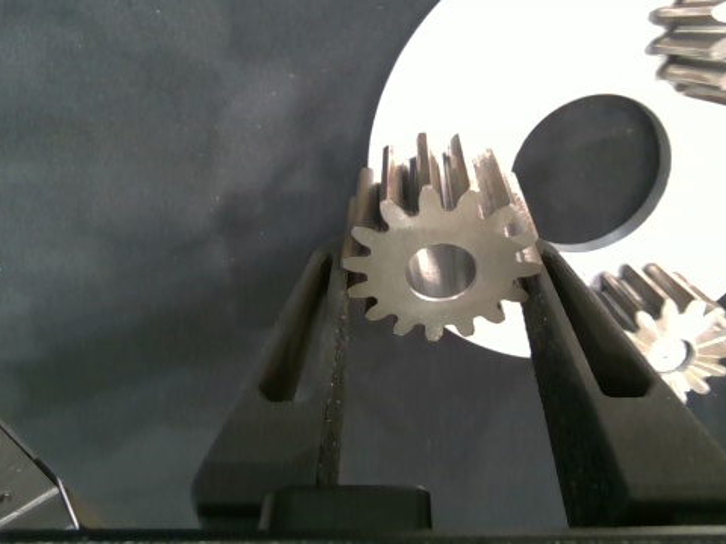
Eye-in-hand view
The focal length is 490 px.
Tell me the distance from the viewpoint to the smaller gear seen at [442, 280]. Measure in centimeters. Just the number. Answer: 11.0
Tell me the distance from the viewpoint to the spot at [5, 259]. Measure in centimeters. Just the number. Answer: 17.9
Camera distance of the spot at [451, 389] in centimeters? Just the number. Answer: 19.6
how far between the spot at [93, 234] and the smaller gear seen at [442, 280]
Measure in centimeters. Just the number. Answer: 12.8
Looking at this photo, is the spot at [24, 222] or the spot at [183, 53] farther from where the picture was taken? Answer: spot at [24, 222]
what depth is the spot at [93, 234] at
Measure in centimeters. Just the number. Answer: 17.3
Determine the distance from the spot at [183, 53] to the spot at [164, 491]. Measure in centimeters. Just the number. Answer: 18.9
